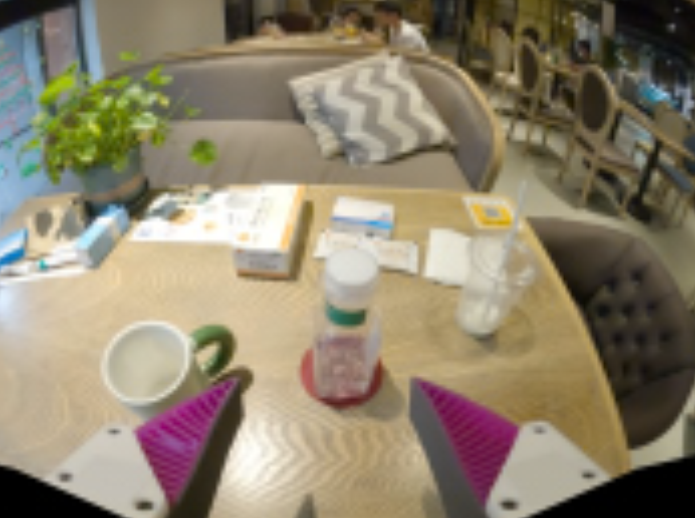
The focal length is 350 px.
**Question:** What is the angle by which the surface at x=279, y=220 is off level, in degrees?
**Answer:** 3°

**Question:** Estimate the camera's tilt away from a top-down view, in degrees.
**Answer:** 47°

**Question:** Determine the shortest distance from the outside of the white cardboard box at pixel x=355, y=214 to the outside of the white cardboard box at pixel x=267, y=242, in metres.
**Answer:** 0.040 m

